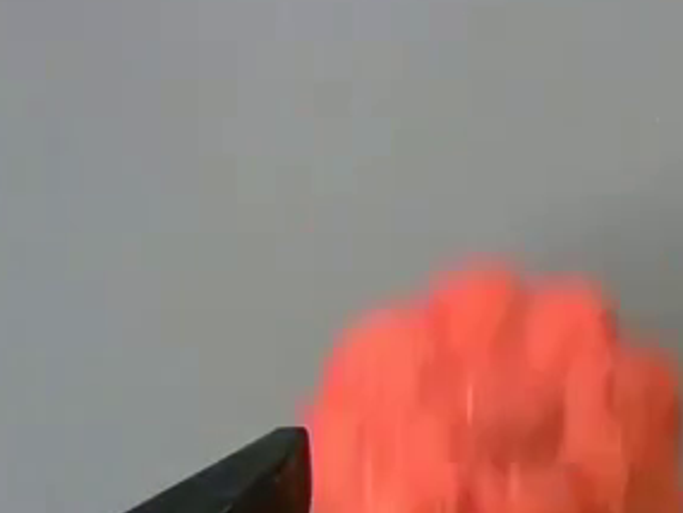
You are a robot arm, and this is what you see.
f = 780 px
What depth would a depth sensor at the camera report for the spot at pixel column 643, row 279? 20.8 cm.
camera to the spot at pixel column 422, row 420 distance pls 13.6 cm.
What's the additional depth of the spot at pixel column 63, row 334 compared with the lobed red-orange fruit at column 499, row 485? 8.4 cm.
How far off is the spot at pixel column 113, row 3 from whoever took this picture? 27.0 cm.
